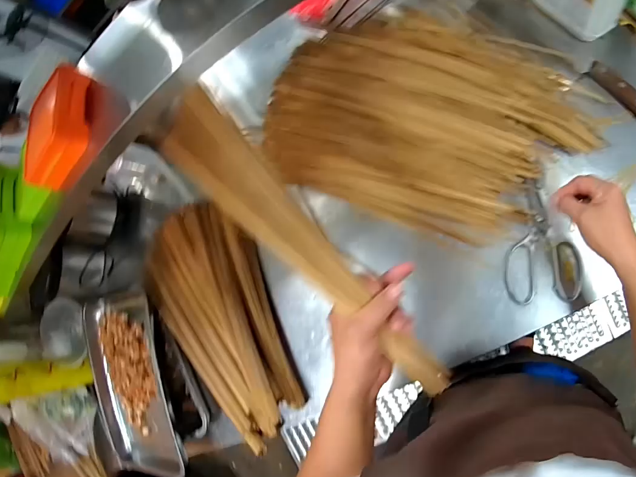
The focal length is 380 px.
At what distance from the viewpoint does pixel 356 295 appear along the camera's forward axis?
1.166 feet

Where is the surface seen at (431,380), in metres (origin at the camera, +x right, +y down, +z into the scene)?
(0.110, 0.142, 0.342)

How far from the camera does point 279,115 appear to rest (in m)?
0.644

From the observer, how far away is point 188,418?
2.252ft

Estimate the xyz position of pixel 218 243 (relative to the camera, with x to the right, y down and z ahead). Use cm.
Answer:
(-17.5, 0.6, 64.3)

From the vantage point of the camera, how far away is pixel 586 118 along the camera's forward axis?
1.423ft

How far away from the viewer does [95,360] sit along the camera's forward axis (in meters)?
0.772

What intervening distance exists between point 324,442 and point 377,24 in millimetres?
666

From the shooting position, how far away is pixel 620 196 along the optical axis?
294 mm

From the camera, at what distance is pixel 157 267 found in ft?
2.344

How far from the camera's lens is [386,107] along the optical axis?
542 millimetres

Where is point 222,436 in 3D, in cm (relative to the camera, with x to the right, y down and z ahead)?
(-21.9, 39.7, 68.9)

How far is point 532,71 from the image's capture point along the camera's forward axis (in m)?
0.472

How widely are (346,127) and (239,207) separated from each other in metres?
0.275

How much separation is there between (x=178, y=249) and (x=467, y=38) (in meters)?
0.623

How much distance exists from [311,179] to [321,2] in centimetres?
35.9

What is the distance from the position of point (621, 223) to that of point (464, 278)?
0.256 metres
